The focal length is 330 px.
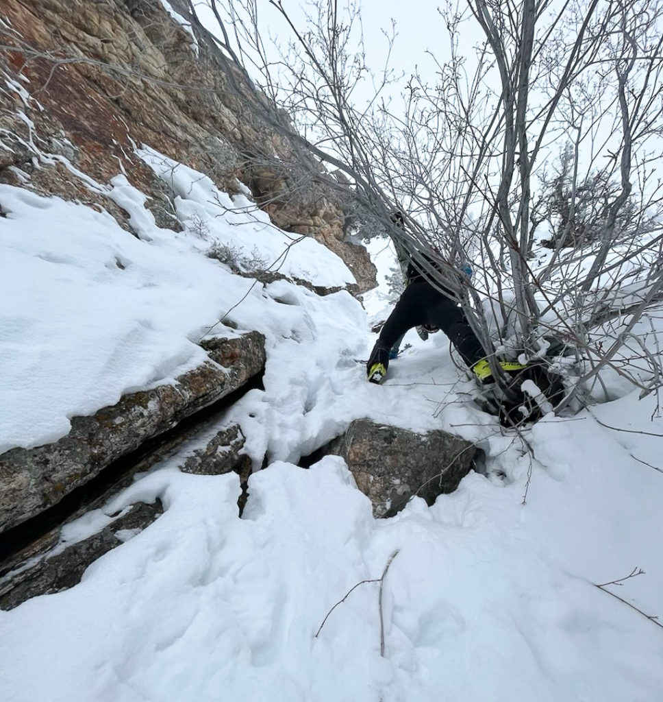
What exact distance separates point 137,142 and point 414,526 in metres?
6.58

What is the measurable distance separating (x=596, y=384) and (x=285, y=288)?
3.60 metres

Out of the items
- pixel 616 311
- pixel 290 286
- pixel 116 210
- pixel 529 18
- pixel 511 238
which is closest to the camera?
pixel 511 238

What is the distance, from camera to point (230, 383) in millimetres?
2453

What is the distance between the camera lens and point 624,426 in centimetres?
184

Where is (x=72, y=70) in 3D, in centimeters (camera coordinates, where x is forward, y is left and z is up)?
(484, 383, 414)

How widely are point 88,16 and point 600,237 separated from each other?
900 cm

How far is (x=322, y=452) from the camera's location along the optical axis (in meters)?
2.56

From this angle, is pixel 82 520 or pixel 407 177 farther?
pixel 407 177

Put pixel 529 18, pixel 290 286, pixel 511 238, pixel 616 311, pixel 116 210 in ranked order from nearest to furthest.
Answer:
pixel 511 238 < pixel 529 18 < pixel 616 311 < pixel 116 210 < pixel 290 286

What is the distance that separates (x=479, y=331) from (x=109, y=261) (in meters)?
2.94

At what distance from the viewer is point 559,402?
7.32ft

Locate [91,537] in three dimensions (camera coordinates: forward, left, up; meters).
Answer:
(1.51, 1.11, -0.86)

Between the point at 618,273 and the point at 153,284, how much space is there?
3.17 metres

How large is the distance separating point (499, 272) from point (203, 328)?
206 cm

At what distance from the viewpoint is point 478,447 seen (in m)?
2.33

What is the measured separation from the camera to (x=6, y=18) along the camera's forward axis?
4340 mm

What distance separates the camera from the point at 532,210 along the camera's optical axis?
230cm

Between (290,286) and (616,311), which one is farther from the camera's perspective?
(290,286)

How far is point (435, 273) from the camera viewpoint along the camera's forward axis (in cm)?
189

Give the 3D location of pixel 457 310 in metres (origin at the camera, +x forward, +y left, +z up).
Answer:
(2.72, -1.05, 0.33)

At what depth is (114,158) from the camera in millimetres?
4406

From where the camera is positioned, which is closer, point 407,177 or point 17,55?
point 407,177
